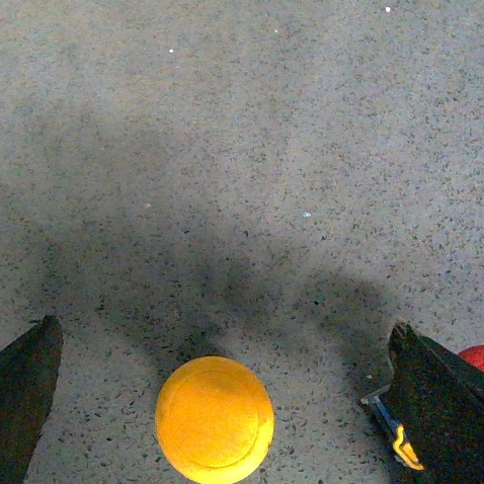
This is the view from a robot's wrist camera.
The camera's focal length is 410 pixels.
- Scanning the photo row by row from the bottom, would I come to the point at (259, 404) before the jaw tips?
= yes
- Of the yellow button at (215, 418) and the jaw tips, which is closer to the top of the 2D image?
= the jaw tips
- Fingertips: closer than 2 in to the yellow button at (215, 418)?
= yes
